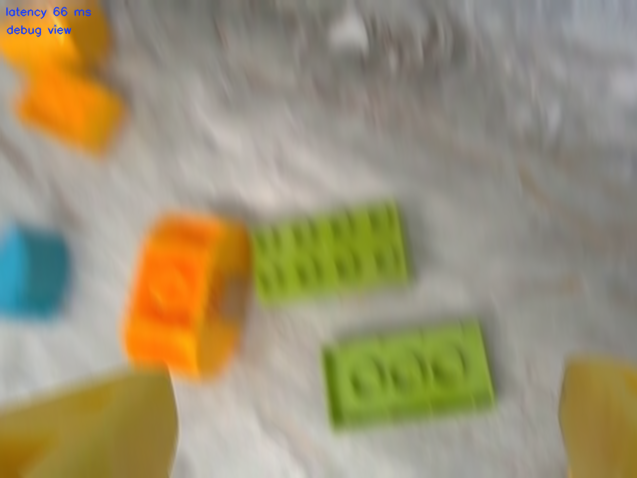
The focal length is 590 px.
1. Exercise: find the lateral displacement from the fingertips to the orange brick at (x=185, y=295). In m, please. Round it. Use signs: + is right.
-0.07
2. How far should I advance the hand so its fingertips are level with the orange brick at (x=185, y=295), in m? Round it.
0.11
